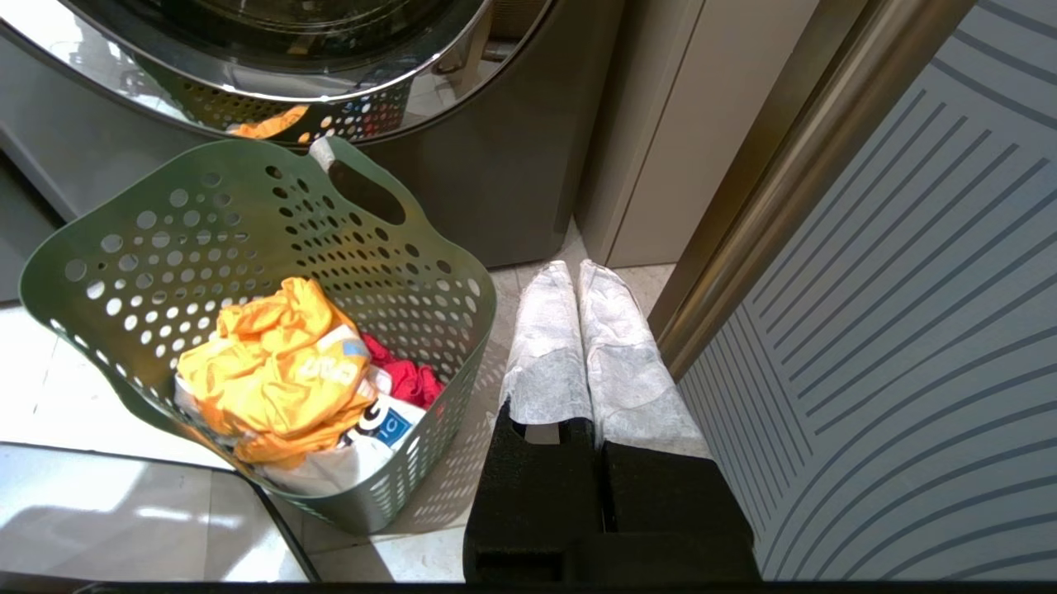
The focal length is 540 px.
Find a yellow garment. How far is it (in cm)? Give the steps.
Location: (273, 376)
Edge pixels: (203, 417), (358, 334)
Size in the image = √((358 - 203)² + (417 - 334)²) = 176 px
True size ≈ 19.9 cm
Depth = focal length · true size / size in the image = 540 · 19.9 / 176 = 61.1 cm
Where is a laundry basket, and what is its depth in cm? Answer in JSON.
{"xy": [240, 219], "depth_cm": 64.6}
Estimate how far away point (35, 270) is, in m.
0.470
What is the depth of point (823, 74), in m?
0.242
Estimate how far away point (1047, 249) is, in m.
0.190
